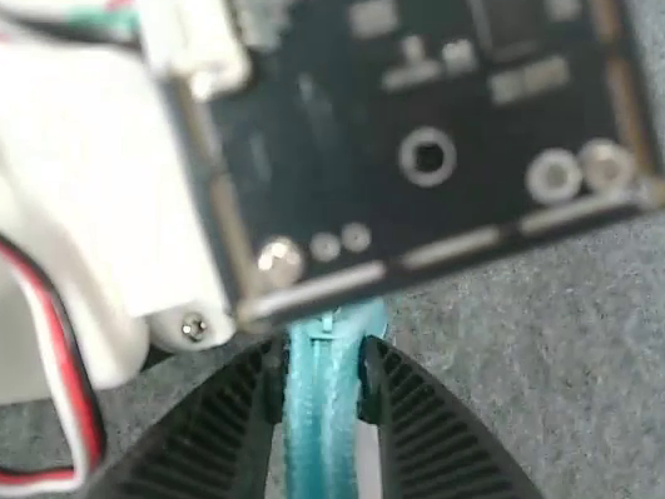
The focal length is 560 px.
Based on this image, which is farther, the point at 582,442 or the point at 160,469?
the point at 582,442

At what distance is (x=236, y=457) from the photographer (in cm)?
9.2

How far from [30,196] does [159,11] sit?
1.97 inches

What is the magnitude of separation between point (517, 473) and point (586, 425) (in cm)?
16.4

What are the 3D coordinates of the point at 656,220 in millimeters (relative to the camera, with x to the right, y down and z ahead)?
(137, -12, 232)

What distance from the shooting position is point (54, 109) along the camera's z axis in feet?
0.263

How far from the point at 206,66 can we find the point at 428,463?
0.071 m

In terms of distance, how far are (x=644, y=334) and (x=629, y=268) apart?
0.029 meters

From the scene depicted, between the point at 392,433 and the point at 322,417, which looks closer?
the point at 392,433

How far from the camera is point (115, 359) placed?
8.8cm

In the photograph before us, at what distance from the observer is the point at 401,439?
96 millimetres

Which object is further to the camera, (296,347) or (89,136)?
(296,347)

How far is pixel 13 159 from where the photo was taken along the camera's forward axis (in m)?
0.083

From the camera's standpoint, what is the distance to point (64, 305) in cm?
8.3

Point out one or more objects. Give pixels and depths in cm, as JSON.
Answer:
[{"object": "pouch", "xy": [321, 464], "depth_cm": 12.3}]

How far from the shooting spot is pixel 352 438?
4.89 inches

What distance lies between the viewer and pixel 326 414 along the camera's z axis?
124mm

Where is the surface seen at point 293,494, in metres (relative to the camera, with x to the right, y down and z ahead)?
(-0.009, 0.054, 0.124)
